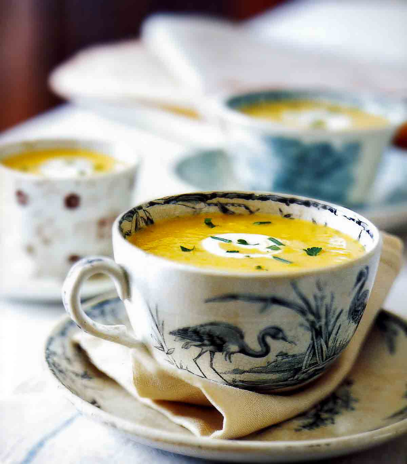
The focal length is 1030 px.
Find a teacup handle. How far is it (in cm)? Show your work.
Location: (75, 300)
Endpoints: (82, 259), (116, 342)
Size in pixels = sqrt((116 - 82)**2 + (342 - 259)**2) = 90 px
Physical size ~ 3.7 cm
Depth = focal length * physical size / size in pixels = 1030 * 3.7 / 90 = 42.3 cm
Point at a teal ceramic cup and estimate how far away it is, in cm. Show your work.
Location: (307, 145)
Endpoints: (226, 139), (382, 151)
Size in pixels = sqrt((382 - 226)**2 + (151 - 139)**2) = 156 px
Physical size ~ 10.6 cm
Depth = focal length * physical size / size in pixels = 1030 * 10.6 / 156 = 70.0 cm
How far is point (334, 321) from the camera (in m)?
0.422
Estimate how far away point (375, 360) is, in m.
0.475
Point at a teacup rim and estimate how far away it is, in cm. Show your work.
Location: (253, 273)
Endpoints: (113, 243), (381, 245)
Size in pixels = sqrt((381 - 113)**2 + (245 - 243)**2) = 268 px
Physical size ~ 10.6 cm
Depth = focal length * physical size / size in pixels = 1030 * 10.6 / 268 = 40.7 cm
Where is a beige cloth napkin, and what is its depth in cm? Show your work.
Location: (229, 400)
Endpoints: (136, 400), (363, 339)
Size in pixels = sqrt((363 - 136)**2 + (400 - 339)**2) = 235 px
Physical size ~ 9.9 cm
Depth = focal length * physical size / size in pixels = 1030 * 9.9 / 235 = 43.4 cm
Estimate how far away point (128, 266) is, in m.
0.424
